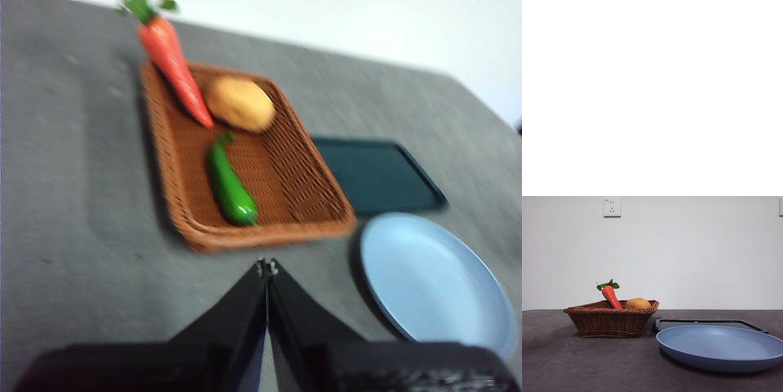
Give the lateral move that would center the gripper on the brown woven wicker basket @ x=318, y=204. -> right by 0.058 m
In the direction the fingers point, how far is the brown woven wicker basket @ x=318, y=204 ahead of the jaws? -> 0.276 m
